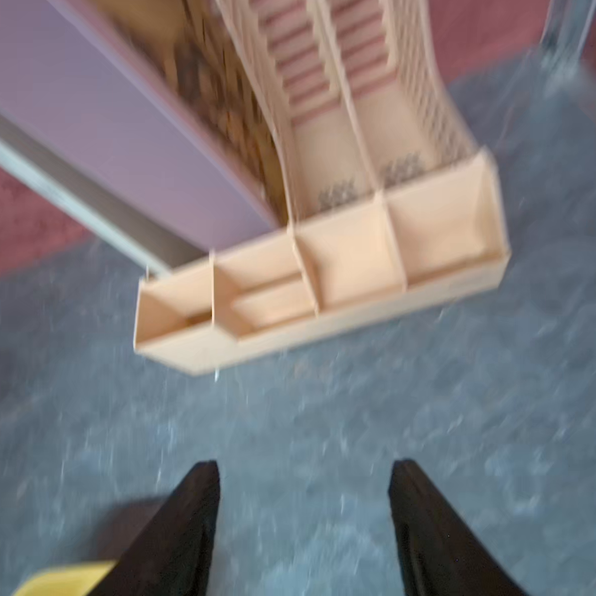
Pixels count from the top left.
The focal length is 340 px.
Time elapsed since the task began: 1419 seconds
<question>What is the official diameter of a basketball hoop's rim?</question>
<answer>18 inches (about 46 cm)</answer>
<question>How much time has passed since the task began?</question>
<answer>1419 seconds</answer>
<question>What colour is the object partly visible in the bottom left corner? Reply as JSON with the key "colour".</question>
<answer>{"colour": "yellow"}</answer>
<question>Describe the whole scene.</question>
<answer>A beige organizer with a row of open compartments at the front stands on a mottled blue-grey surface, with a flat purple item held upright in it. Two dark gripper fingers reach in from the bottom edge, and part of a yellow object shows in the bottom left corner. The background has a reddish area, and the picture is slightly blurry.</answer>
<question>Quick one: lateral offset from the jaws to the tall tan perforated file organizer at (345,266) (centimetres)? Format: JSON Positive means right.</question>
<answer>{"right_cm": 4.2}</answer>
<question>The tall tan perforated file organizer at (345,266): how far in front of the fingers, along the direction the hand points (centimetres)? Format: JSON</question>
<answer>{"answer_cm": 24.5}</answer>
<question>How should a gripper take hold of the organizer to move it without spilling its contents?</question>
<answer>Grip it firmly and keep it level.</answer>
